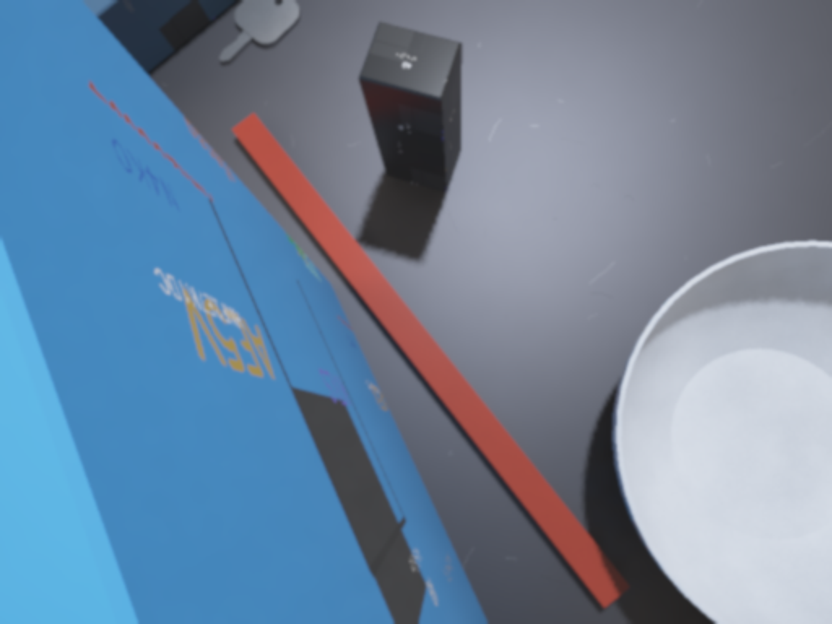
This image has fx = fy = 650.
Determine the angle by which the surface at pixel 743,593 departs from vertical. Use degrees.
40°.
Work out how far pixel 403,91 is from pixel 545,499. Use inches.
6.4 in.
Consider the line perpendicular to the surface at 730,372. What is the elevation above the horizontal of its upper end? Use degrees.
90°.
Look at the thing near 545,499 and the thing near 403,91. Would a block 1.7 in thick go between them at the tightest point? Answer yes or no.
No.
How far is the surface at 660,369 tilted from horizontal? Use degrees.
42°.
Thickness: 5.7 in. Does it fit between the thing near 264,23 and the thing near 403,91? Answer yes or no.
No.
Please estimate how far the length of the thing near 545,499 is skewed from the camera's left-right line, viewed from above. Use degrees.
52°.
